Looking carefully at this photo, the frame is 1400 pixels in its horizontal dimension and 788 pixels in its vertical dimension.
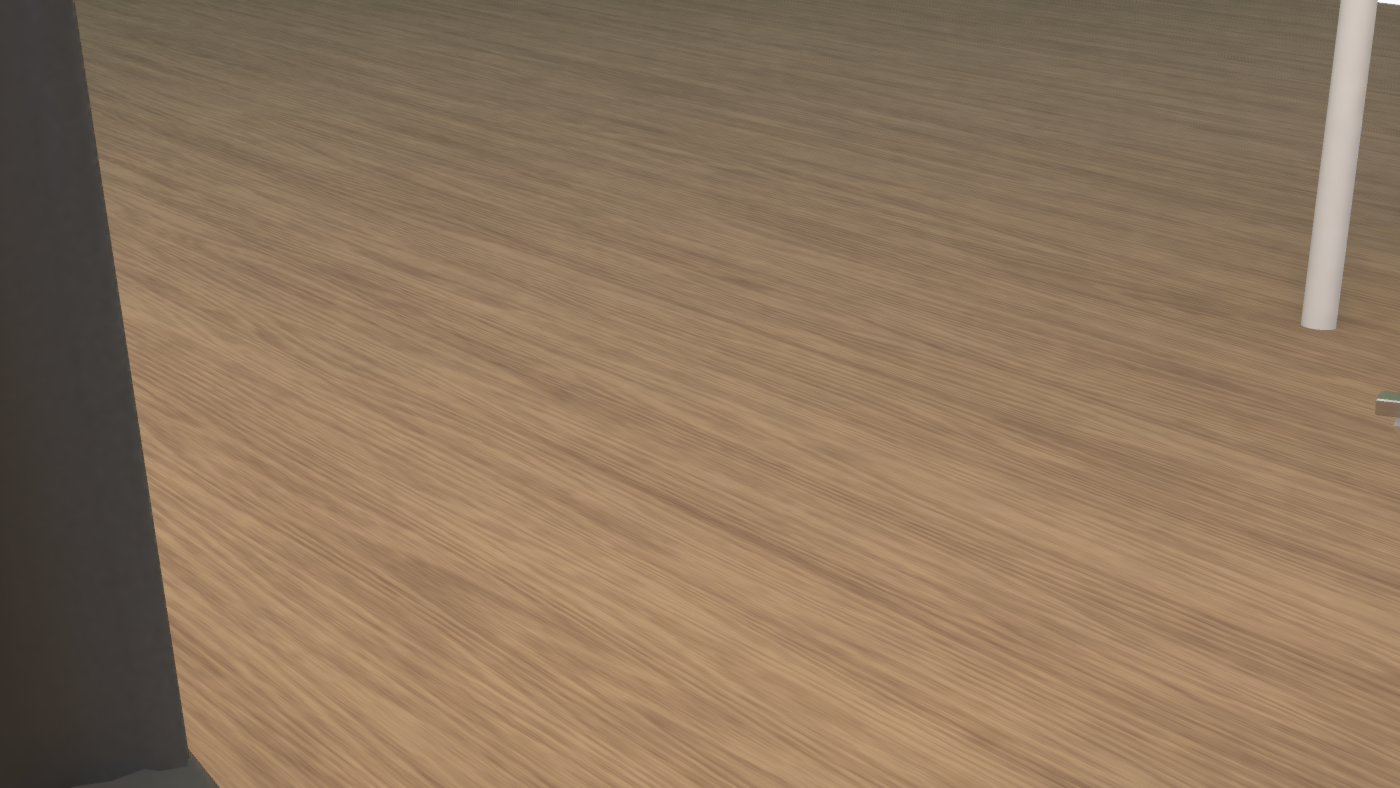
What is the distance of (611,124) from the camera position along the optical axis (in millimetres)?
2768

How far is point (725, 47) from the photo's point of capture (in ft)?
12.121

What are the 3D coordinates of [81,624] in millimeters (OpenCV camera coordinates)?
(-133, 49, 489)

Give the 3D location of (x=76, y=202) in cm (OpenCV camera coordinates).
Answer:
(-12.9, -4.0, 47.2)

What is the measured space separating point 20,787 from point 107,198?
1693 millimetres

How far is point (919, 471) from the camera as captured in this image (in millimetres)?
1389

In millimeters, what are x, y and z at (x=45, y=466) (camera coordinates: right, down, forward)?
(-137, 15, 476)

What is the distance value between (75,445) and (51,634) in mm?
42

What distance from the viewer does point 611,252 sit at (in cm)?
199.8

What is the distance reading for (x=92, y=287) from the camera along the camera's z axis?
0.479 metres

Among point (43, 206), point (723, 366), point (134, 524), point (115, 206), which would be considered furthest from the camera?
point (115, 206)

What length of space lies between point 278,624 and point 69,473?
61.2 cm

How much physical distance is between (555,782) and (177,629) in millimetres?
239

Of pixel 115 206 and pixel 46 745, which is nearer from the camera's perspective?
pixel 46 745

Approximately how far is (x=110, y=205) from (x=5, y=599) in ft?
5.465

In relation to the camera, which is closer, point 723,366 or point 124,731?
point 124,731

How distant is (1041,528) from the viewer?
129.1cm

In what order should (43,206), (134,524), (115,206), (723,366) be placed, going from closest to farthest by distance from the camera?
(43,206) → (134,524) → (723,366) → (115,206)

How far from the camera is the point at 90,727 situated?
0.496m

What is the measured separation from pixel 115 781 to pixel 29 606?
4.6 centimetres

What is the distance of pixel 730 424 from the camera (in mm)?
1470

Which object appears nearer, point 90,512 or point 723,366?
point 90,512

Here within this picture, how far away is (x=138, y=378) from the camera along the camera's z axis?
4.927 ft
